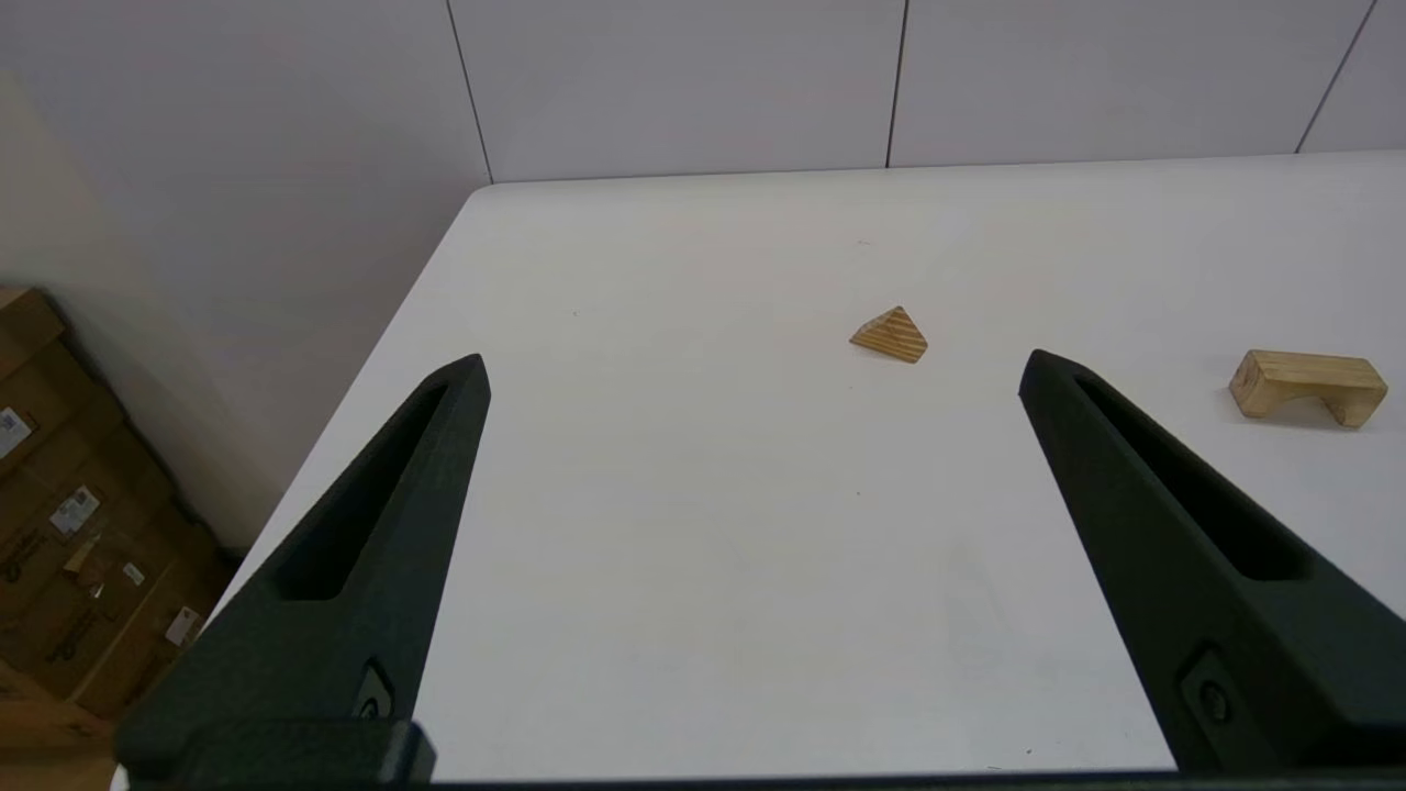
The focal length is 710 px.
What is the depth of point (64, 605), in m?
0.940
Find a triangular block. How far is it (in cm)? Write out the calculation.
Pixel: (891, 336)
Opposite edges: (868, 322), (926, 342)
Size in the image = sqrt((926 - 868)^2 + (342 - 322)^2) = 61 px
Actual size: about 4.1 cm
Distance = focal length * actual size / size in the image = 710 * 4.1 / 61 = 47.7 cm
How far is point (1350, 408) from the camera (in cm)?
39.3
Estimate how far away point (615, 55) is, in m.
0.646
